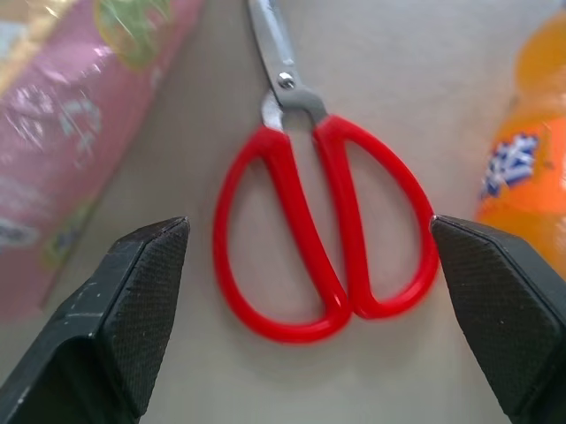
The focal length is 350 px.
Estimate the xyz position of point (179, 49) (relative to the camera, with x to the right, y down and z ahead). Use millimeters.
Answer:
(-41, -65, 137)

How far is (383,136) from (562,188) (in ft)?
0.212

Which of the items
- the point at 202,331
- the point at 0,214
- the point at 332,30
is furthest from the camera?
the point at 332,30

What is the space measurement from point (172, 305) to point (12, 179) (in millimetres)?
46

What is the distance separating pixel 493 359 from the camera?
0.072m

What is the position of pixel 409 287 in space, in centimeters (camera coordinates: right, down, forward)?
(4.9, 2.9, 13.4)

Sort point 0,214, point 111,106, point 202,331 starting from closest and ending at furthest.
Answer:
1. point 0,214
2. point 111,106
3. point 202,331

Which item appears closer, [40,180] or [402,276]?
[40,180]

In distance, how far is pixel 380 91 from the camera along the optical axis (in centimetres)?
14.9

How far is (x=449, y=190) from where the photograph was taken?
0.146 metres

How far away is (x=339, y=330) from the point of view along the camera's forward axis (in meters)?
0.129

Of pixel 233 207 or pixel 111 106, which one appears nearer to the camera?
pixel 111 106

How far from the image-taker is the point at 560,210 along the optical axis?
0.099 m

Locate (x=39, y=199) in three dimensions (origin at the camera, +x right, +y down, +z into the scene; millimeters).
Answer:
(-59, -3, 83)

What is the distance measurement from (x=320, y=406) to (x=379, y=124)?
4.43 inches

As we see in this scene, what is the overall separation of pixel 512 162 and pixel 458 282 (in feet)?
0.200

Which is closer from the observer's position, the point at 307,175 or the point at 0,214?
the point at 0,214

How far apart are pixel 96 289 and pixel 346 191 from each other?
9.4cm

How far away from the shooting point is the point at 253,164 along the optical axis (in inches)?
5.30

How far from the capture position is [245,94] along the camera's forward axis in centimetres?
13.9

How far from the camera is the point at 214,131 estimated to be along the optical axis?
0.442 feet

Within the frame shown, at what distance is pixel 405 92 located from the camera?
15.1 cm

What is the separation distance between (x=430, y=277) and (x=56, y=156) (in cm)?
12.8
